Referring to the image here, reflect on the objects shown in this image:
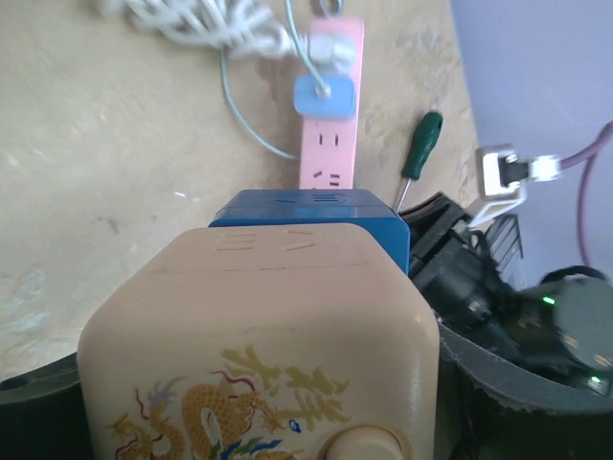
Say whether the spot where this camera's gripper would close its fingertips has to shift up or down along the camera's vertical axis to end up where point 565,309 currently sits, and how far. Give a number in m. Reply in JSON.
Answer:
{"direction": "down", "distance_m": 0.023}

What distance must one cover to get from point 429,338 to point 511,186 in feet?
0.918

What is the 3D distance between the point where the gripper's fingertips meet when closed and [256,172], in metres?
0.230

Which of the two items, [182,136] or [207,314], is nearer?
[207,314]

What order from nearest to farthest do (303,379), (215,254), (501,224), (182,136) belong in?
(303,379) < (215,254) < (182,136) < (501,224)

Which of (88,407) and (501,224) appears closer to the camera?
(88,407)

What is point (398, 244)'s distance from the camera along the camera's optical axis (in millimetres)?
134

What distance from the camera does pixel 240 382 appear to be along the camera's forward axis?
0.204ft

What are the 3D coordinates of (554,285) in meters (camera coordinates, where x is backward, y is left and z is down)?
(-0.260, -0.161, 0.036)

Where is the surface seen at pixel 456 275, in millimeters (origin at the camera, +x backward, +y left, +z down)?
(-307, -114, 34)

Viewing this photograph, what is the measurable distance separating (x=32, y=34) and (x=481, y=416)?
0.996 ft

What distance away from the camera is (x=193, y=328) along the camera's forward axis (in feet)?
0.205

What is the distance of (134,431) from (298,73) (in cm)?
35.6

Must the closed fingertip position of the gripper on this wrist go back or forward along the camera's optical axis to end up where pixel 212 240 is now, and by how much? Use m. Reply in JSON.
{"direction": "back", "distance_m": 0.050}

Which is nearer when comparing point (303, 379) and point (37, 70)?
point (303, 379)

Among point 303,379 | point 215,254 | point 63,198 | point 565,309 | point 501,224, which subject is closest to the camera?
point 303,379

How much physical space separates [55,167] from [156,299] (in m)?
0.245

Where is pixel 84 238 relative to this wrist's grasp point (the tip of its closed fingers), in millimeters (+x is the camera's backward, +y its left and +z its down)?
(-133, 147, -20)

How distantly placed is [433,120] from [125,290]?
18.59 inches

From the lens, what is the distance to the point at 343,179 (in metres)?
0.341

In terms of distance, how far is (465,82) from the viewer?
561 millimetres

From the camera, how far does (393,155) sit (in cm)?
47.7

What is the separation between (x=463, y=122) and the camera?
568 mm

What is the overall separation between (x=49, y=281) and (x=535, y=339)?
0.319 m

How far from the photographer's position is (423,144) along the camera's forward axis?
481mm

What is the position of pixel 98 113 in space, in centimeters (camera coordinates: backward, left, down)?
(-27.7, 13.8, -7.7)

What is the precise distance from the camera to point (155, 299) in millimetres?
68
